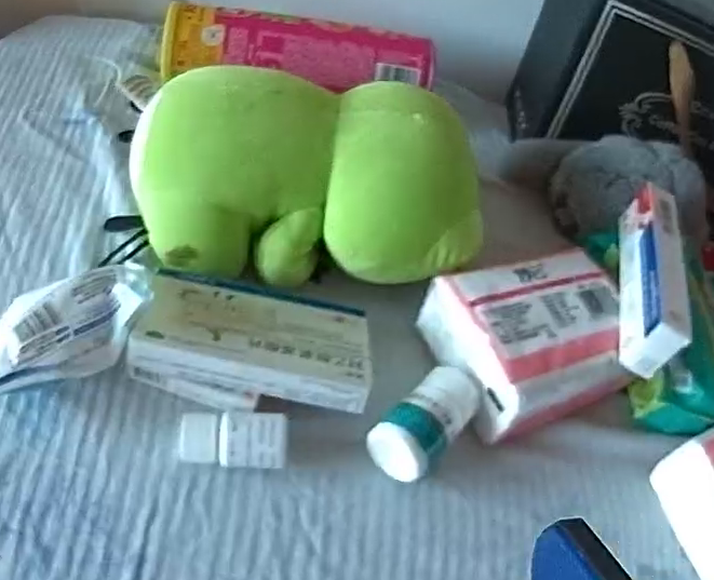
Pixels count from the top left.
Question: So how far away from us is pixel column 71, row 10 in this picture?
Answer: 22.3 inches

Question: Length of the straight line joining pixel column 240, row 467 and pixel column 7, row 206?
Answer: 9.3 inches

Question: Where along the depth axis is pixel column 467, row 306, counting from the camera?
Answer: 14.0 inches

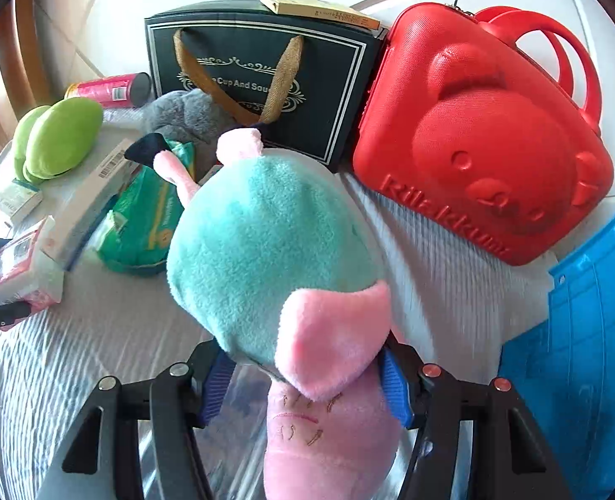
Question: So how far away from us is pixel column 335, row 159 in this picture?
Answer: 11.6 inches

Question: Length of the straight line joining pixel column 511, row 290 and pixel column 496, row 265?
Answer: 1.7 inches

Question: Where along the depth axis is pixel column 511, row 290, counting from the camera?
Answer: 10.9 inches

